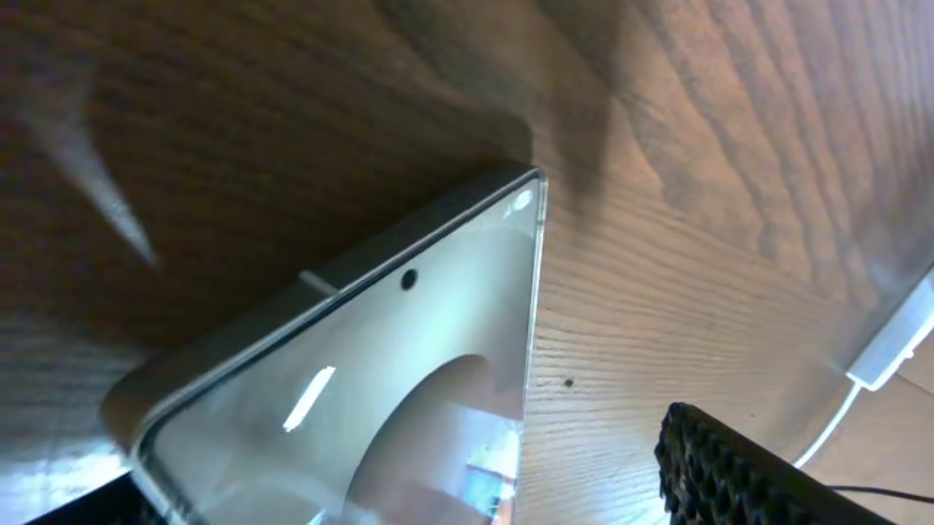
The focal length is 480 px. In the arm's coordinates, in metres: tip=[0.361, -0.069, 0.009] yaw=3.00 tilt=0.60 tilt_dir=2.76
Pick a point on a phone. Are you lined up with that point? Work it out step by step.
Phone: pixel (367, 394)
Going straight down, the gripper lands at: (442, 399)
Offset right in the image ~ -0.017 m
Offset up in the image ~ 0.017 m
Image right, in the arm's axes = (cos(yaw), sin(yaw)) = (cos(3.00), sin(3.00)) = (-0.990, 0.141)
Image up, in the arm's axes = (-sin(yaw), cos(yaw)) = (-0.141, -0.990)
Move = offset right * image right + offset up * image up = -0.017 * (-0.990, 0.141) + 0.017 * (-0.141, -0.990) = (0.014, -0.019) m
Target = tip + move = (0.361, -0.069) + (0.014, -0.019) = (0.375, -0.088) m
Distance to move = sqrt(0.014**2 + (-0.019)**2) = 0.024 m
Lined up (within 0.02 m)? 0.024 >= 0.02, so no
